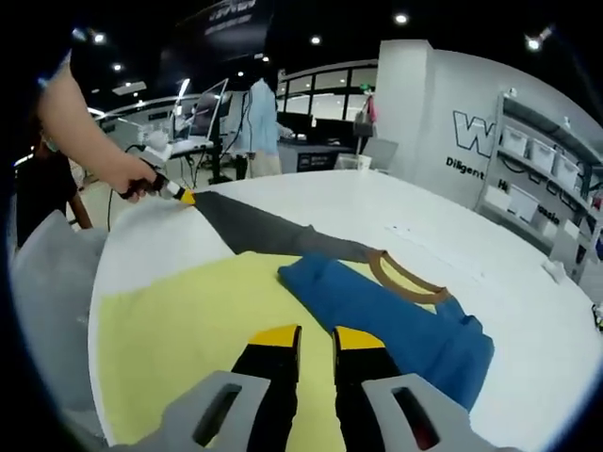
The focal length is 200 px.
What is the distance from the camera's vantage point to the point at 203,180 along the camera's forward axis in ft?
10.208

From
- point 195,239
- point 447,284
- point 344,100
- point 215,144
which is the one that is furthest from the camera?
point 344,100

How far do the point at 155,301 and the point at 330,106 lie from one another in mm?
4423

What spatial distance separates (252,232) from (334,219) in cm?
17.5

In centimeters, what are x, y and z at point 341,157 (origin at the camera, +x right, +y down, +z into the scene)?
(34.9, -93.1, 223.6)

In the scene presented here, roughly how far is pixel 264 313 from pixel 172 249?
20.3cm

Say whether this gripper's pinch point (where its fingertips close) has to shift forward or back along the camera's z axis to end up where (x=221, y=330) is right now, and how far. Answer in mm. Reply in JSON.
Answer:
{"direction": "forward", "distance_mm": 44}

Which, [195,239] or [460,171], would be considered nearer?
[195,239]

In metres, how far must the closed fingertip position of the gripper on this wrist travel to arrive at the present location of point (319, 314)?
0.084

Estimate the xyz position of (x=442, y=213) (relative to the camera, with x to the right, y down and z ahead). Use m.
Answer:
(0.444, -0.078, 0.577)

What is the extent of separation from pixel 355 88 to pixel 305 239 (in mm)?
3961

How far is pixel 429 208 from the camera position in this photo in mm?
592

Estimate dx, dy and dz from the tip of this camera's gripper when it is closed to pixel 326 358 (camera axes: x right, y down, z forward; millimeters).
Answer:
(2, 58, 33)

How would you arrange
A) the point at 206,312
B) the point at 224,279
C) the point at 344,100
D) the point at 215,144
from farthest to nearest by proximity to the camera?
the point at 344,100
the point at 215,144
the point at 224,279
the point at 206,312

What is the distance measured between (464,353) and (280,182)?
2.099 feet

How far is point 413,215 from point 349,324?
426mm

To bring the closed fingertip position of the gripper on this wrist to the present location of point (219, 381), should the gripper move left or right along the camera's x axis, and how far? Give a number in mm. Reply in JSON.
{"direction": "left", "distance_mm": 45}

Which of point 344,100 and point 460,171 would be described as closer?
point 460,171

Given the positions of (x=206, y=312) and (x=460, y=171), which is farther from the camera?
(x=460, y=171)

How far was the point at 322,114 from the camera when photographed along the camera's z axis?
3758mm

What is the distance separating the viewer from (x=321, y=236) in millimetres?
348

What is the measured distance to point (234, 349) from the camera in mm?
156

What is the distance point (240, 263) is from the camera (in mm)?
264

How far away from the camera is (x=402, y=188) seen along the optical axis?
2.520 ft

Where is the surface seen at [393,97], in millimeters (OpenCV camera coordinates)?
(1035, -1771, 1949)

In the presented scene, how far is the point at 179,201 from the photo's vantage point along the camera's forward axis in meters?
0.440

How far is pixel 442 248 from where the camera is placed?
0.368m
